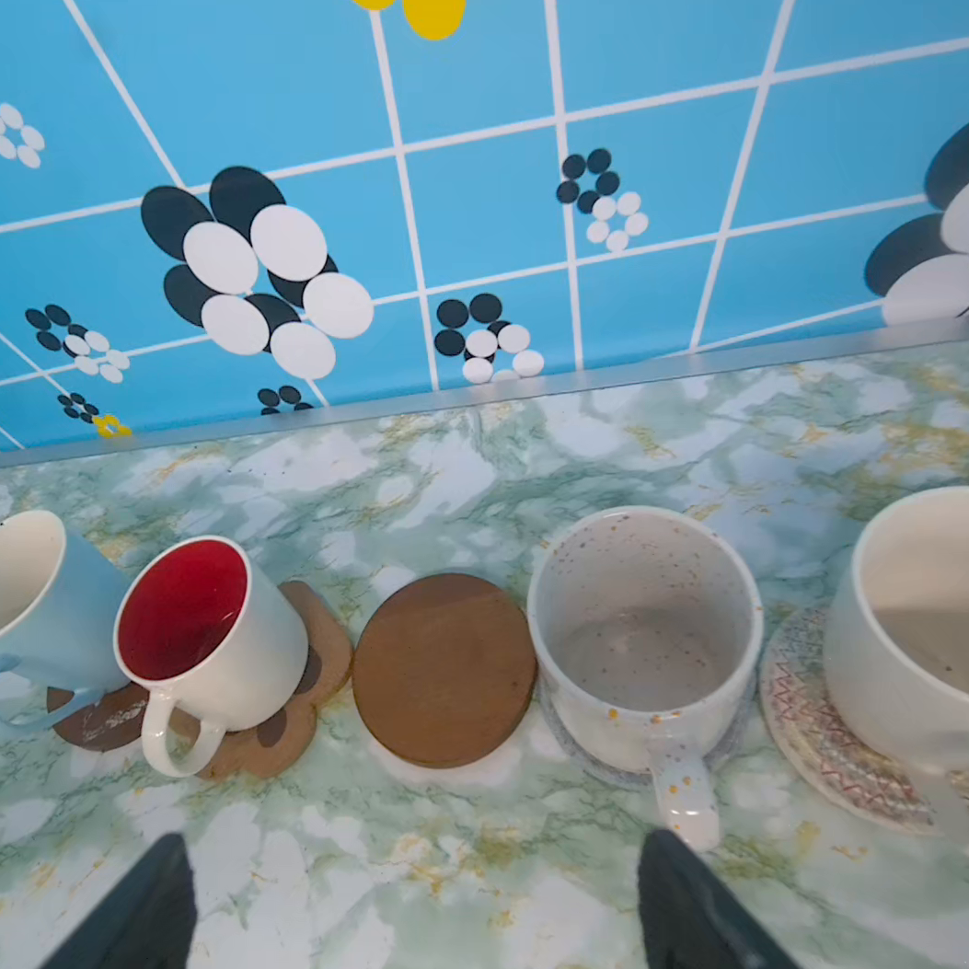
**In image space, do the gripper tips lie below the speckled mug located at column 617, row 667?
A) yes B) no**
A

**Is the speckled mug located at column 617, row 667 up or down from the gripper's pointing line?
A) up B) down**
B

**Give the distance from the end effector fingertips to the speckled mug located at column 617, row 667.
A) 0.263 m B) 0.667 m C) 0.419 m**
A

